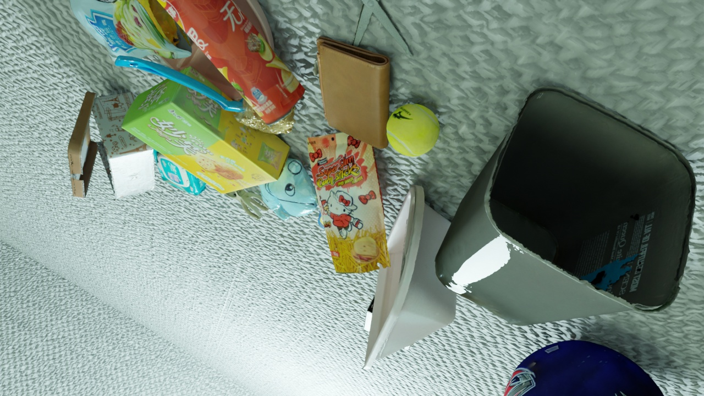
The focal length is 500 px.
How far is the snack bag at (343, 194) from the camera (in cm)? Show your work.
Endpoints: (337, 133), (363, 272)
Actual span: about 21.1 cm
Span in pixels = sqrt((363 - 337)^2 + (272 - 133)^2) = 141 px
Distance from the camera = focal length * actual span / span in pixels = 500 * 21.1 / 141 = 74.8 cm
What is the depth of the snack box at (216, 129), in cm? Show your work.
Endpoints: (134, 99), (275, 180)
Actual span: about 25.7 cm
Span in pixels = sqrt((275 - 134)^2 + (180 - 99)^2) = 163 px
Distance from the camera = focal length * actual span / span in pixels = 500 * 25.7 / 163 = 78.8 cm
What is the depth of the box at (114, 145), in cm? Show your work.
Endpoints: (117, 94), (117, 197)
Actual span: about 19.1 cm
Span in pixels = 197 - 94 = 103 px
Distance from the camera = focal length * actual span / span in pixels = 500 * 19.1 / 103 = 92.7 cm
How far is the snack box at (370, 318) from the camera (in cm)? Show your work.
Endpoints: (370, 301), (408, 351)
Actual span: about 13.5 cm
Span in pixels = sqrt((408 - 370)^2 + (351 - 301)^2) = 63 px
Distance from the camera = focal length * actual span / span in pixels = 500 * 13.5 / 63 = 107.1 cm
